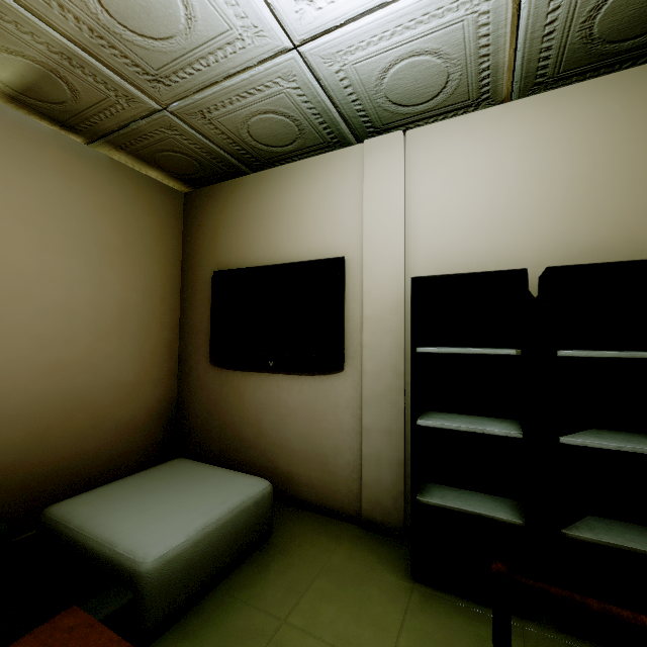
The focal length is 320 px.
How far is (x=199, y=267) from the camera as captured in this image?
3.15 metres

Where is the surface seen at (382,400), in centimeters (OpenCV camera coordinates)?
(41, 54, 224)

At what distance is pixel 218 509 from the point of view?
1.79 meters

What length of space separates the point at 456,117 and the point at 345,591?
291 centimetres

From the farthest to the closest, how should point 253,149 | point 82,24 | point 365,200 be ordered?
point 253,149 → point 365,200 → point 82,24

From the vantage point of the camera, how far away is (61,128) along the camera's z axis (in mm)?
2316

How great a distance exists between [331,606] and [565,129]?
2872 millimetres

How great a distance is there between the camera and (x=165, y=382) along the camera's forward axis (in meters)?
3.10

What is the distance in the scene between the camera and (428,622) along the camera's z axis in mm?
1521

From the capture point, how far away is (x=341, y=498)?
7.77 ft

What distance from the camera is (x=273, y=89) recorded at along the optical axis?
1925 millimetres

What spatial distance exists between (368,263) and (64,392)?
241 cm

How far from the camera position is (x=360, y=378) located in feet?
7.70

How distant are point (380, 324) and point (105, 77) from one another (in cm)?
221

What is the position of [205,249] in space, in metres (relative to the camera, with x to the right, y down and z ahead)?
(-1.14, -0.72, 3.13)

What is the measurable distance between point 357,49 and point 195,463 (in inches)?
110

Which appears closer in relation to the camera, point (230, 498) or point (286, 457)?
point (230, 498)

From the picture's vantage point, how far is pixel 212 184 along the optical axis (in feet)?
10.2

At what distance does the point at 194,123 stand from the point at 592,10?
224 centimetres

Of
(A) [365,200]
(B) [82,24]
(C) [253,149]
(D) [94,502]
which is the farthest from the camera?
(C) [253,149]

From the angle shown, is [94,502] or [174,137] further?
[174,137]

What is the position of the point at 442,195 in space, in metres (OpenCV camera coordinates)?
(0.79, -0.85, 2.15)
